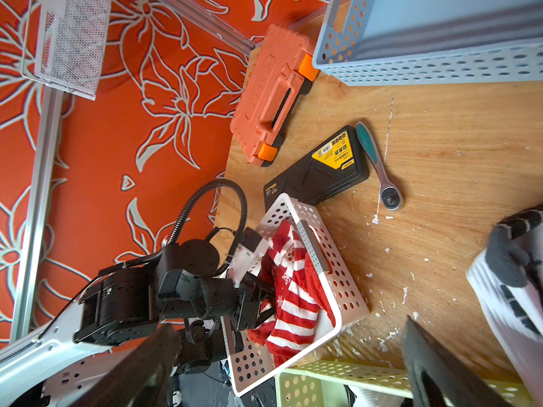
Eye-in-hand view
Input: how far is the bare blue basket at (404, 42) off the gripper centerline, left or right?
Options: right: 16.7 centimetres | left: 16.7 centimetres
Output: right: 16.7 centimetres
Input: Relative to my fingertips, how far to the side is the black case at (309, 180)?
Options: right: 3.3 centimetres | left: 3.3 centimetres
Output: right: 3.3 centimetres
Input: Moving forward 44 centimetres along where it's aimed, does the hand stay short of the bare blue basket?
Options: Yes | No
Output: No
